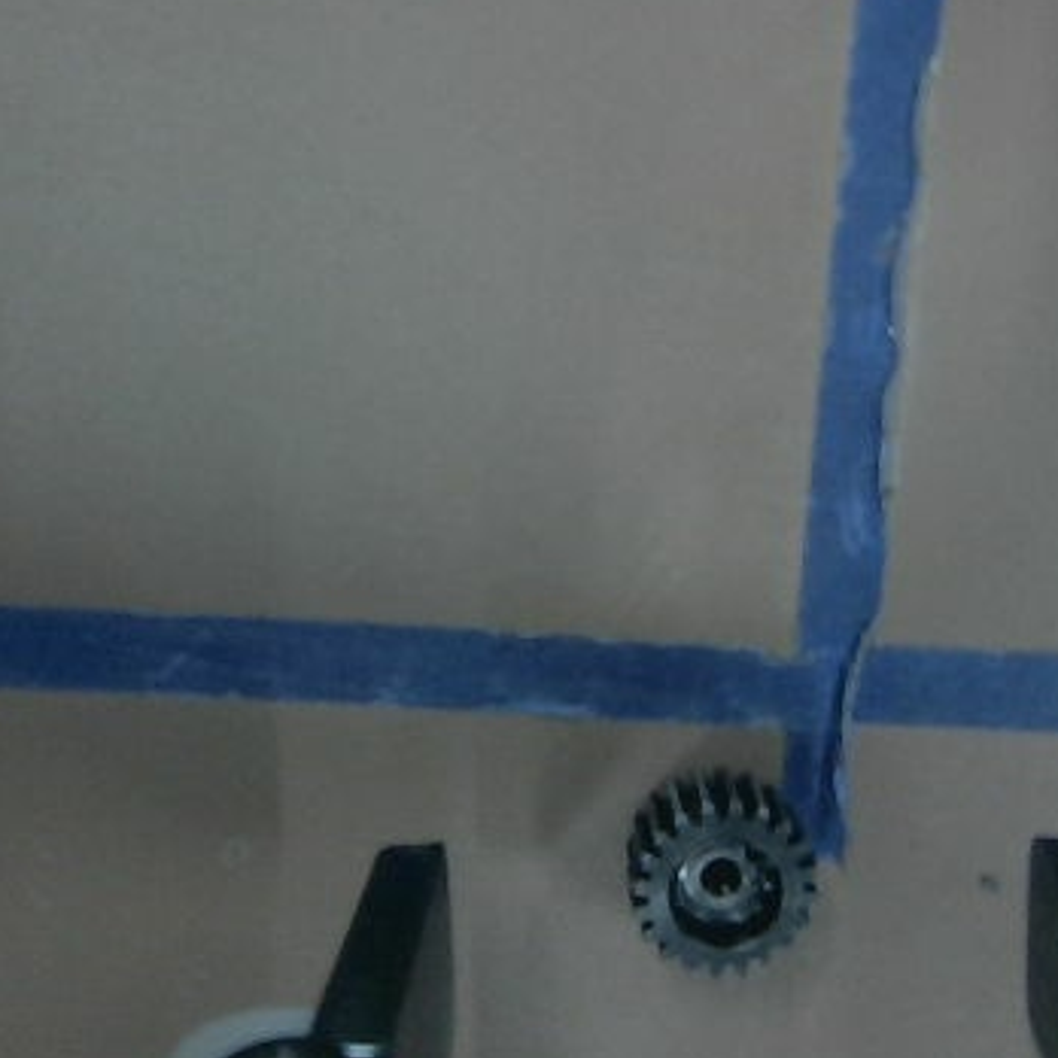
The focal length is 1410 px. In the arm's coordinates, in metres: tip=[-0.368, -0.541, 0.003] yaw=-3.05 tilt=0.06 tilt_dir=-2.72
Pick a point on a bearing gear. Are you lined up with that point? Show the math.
Bearing gear: at (722, 852)
Where the gripper would land: (726, 878)
Error right in the image ≈ 0.000 m
Error up in the image ≈ 0.003 m
Image right, in the arm's axes = (cos(yaw), sin(yaw)) = (cos(-3.05), sin(-3.05)) = (-0.996, -0.091)
Image up, in the arm's axes = (-sin(yaw), cos(yaw)) = (0.091, -0.996)
Move = error right × image right + error up × image up = 0.000 × (-0.996, -0.091) + 0.003 × (0.091, -0.996) = (0.000, -0.003) m
Target = tip + move = (-0.368, -0.541) + (0.000, -0.003) = (-0.368, -0.544) m
Distance to move = √(0.000² + (-0.003)²) = 0.003 m
Lined up (within 0.02 m)? 0.003 < 0.02, so yes
